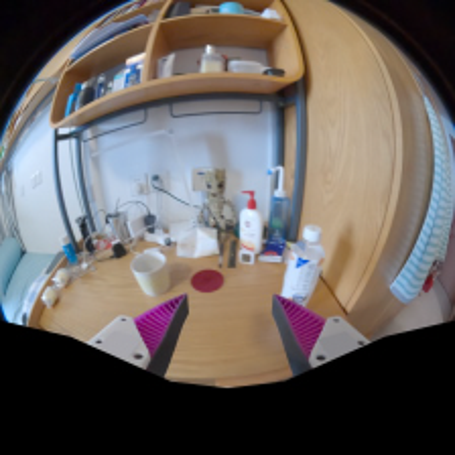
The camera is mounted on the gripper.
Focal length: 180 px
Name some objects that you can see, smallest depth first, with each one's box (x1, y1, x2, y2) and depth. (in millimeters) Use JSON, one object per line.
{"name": "clear plastic bottle", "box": [280, 225, 325, 307], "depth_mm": 260}
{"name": "white mug", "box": [130, 252, 171, 297], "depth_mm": 419}
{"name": "red round coaster", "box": [191, 270, 223, 292], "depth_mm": 445}
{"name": "white lotion pump bottle", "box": [240, 191, 264, 254], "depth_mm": 502}
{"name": "small white square device", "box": [238, 248, 256, 264], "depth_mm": 507}
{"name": "white tissue pack", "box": [177, 225, 219, 258], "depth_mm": 536}
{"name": "small blue bottle", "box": [268, 167, 290, 244], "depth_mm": 545}
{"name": "beige figurine", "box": [199, 169, 236, 230], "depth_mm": 586}
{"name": "white power adapter", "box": [126, 215, 146, 238], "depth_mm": 593}

